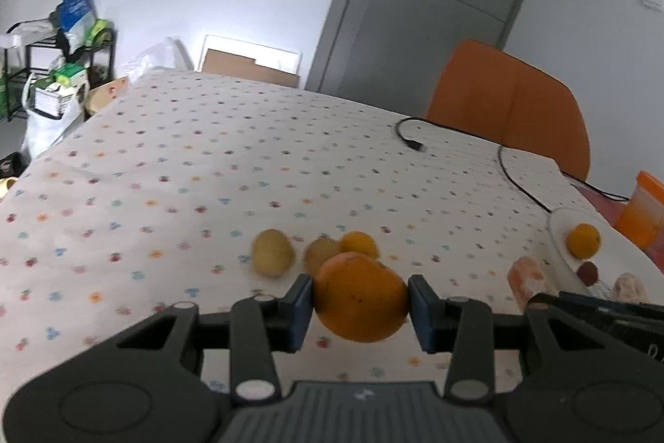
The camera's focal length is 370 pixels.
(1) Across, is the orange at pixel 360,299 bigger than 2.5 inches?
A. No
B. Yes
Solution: A.
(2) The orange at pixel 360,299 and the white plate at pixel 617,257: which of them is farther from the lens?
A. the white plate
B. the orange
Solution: A.
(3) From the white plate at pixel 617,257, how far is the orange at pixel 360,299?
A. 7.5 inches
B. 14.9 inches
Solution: B.
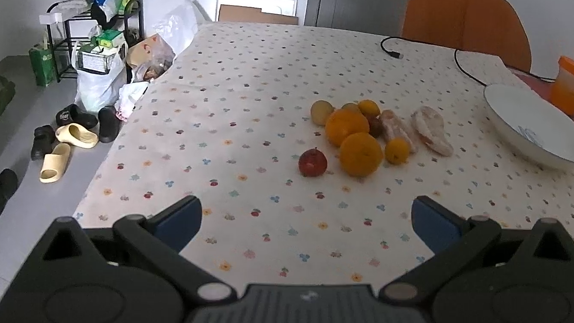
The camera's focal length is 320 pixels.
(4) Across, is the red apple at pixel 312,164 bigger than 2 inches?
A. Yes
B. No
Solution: B.
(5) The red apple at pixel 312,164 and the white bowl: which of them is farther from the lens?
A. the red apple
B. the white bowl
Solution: B.
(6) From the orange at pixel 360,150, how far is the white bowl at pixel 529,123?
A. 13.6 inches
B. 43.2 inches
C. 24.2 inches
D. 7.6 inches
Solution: A.
